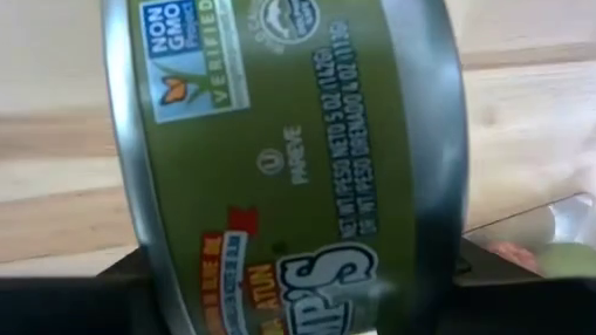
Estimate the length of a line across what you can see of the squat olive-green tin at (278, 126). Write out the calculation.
Actual span ≈ 5.5 cm
Endpoints: (115, 126), (466, 126)
Span in pixels = 466 − 115 = 351 px
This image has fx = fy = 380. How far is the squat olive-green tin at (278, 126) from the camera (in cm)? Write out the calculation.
Distance from the camera = focal length × actual span / span in pixels = 380 × 5.5 / 351 = 6.0 cm
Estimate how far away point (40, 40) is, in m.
0.125
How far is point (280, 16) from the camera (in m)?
0.057
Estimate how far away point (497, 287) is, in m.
0.048
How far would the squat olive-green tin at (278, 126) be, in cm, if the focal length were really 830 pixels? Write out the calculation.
Distance from the camera = focal length × actual span / span in pixels = 830 × 5.5 / 351 = 13.0 cm
